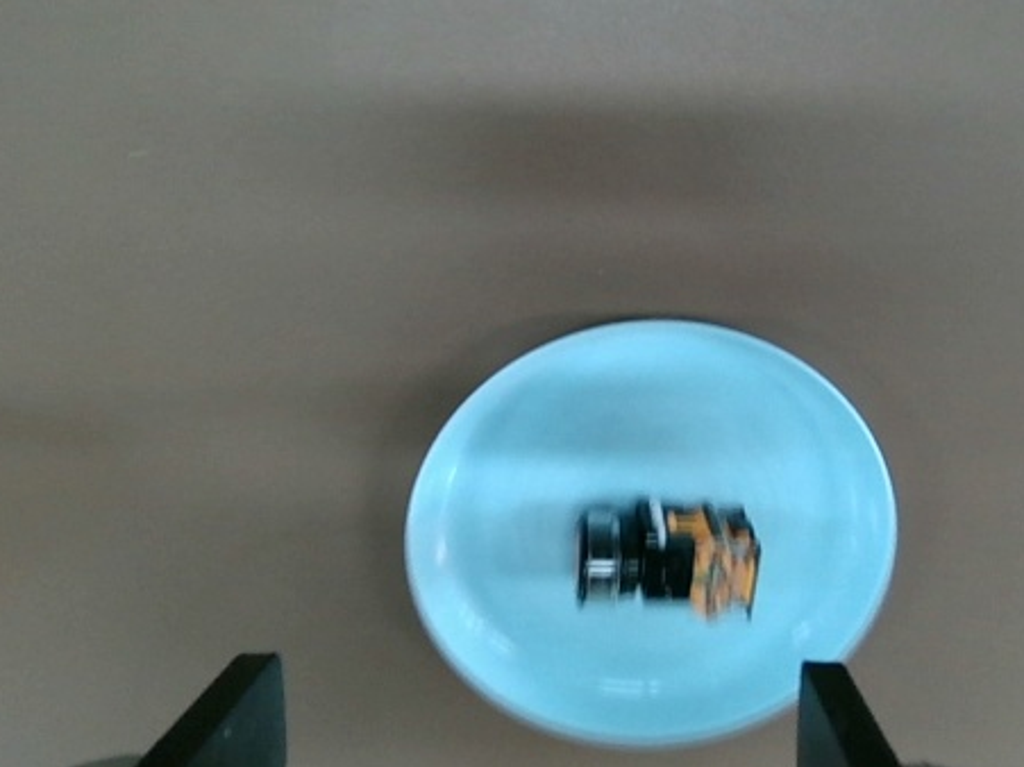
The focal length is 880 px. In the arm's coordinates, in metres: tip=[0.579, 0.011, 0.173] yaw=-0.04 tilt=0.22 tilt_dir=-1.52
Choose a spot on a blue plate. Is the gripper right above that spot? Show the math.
Blue plate: at (625, 414)
Spot straight below the gripper: (563, 376)
Gap right in the image ~ 0.023 m
Gap up in the image ~ -0.017 m
Image right, in the arm's axes = (cos(yaw), sin(yaw)) = (cos(-0.04), sin(-0.04)) = (0.999, -0.040)
Image up, in the arm's axes = (-sin(yaw), cos(yaw)) = (0.040, 0.999)
Move = gap right * image right + gap up * image up = 0.023 * (0.999, -0.040) + (-0.017) * (0.040, 0.999) = (0.022, -0.018) m
New position = tip + move = (0.579, 0.011) + (0.022, -0.018) = (0.601, -0.007) m
Length of the move = sqrt(0.022**2 + (-0.018)**2) = 0.028 m
Lined up (within 0.02 m)? 0.028 >= 0.02, so no
